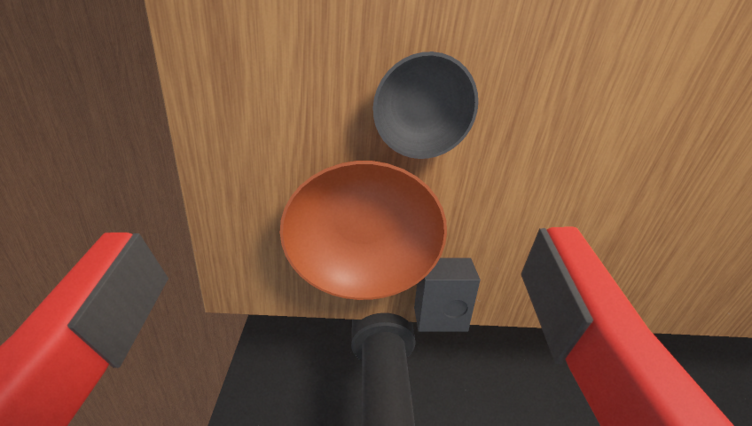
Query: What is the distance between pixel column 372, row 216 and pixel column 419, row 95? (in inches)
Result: 6 in
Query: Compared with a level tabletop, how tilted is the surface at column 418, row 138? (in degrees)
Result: 46°
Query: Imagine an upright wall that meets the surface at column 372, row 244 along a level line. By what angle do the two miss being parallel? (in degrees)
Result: 88°
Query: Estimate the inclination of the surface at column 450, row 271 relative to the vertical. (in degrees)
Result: 0°
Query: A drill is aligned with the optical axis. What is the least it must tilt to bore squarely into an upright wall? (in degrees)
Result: 59°
